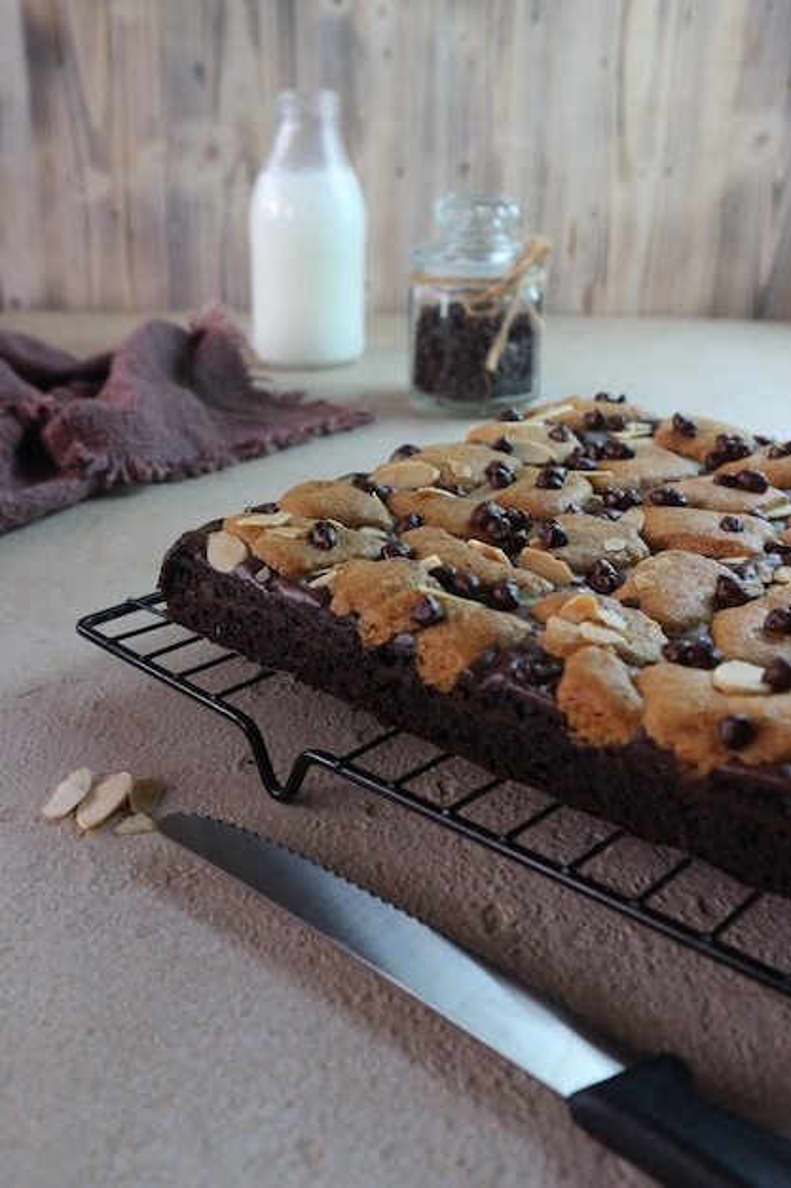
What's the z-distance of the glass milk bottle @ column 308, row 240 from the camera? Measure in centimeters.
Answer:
Roughly 134.5 centimeters.
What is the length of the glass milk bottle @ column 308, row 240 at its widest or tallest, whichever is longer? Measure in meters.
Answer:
Roughly 0.200 meters.
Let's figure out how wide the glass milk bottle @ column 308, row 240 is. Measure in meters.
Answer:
Looks like 0.083 meters.
